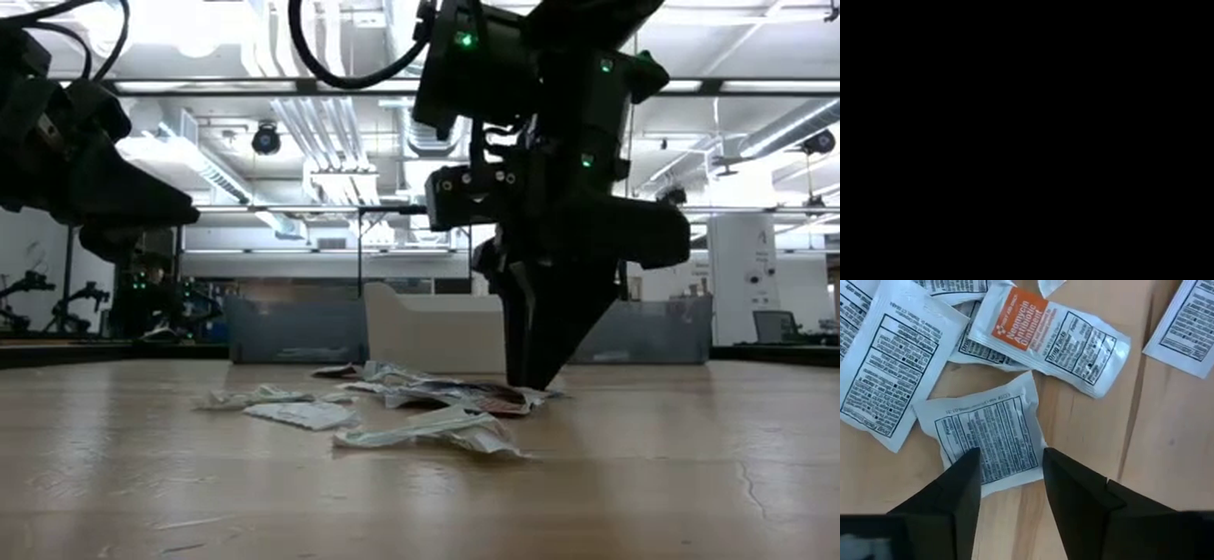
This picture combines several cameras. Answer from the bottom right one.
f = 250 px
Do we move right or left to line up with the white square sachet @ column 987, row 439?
left

